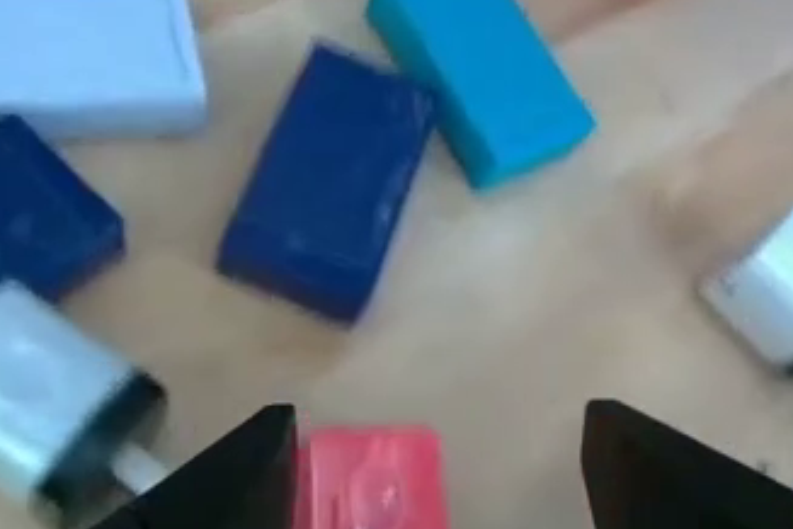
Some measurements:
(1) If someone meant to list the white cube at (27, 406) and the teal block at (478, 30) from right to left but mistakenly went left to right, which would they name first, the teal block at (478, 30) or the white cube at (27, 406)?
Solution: the white cube
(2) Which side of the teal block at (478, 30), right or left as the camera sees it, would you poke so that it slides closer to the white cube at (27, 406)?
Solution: right
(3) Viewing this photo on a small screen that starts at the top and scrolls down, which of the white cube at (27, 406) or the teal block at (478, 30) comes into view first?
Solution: the teal block
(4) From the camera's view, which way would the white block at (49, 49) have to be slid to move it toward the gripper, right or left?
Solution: right
